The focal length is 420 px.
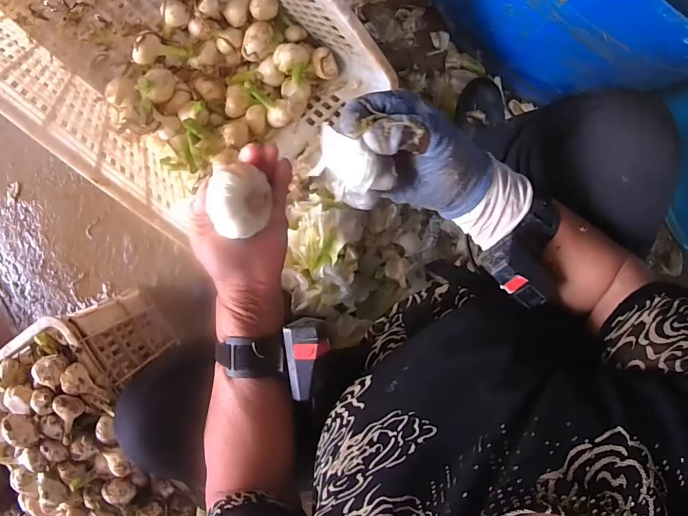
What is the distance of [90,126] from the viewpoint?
45.4 centimetres

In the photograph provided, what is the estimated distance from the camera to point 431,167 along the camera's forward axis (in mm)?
283

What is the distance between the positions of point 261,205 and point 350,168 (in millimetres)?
96

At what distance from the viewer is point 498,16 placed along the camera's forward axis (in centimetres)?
51.6

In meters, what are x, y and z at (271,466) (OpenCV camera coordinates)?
(-0.053, 0.181, 0.330)

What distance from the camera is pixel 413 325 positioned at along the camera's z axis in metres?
0.437

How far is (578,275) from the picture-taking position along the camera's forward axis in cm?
31.9

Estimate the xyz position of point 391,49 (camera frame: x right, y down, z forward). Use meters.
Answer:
(0.098, -0.363, 0.684)

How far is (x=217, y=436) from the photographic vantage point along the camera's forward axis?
0.336 meters

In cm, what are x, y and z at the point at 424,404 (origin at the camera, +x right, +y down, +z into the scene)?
(5.9, 10.2, 28.0)

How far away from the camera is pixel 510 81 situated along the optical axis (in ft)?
2.175

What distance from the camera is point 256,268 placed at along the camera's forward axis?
0.343 metres

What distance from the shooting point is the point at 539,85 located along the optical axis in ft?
2.113
